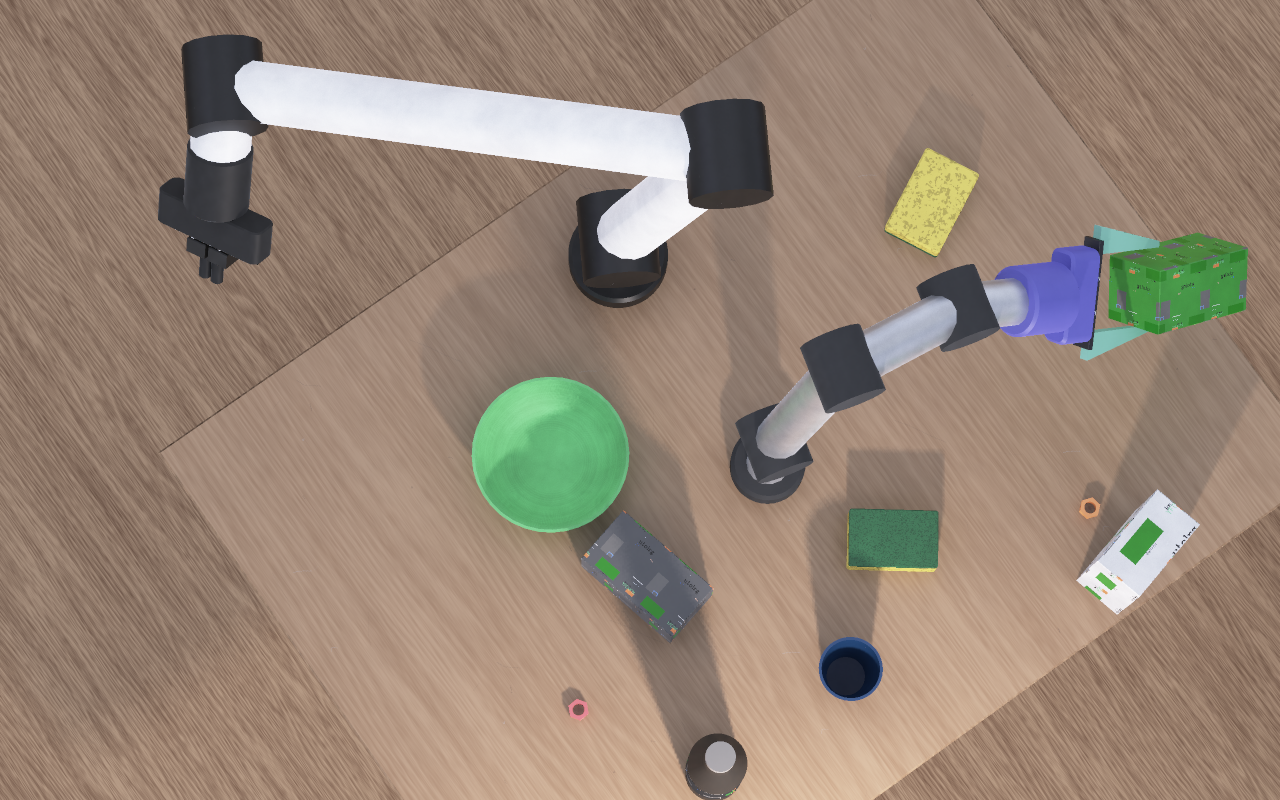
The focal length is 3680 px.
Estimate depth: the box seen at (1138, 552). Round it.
12 ft
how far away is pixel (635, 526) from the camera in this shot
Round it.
12 ft
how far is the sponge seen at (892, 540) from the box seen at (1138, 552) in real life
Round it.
1 ft
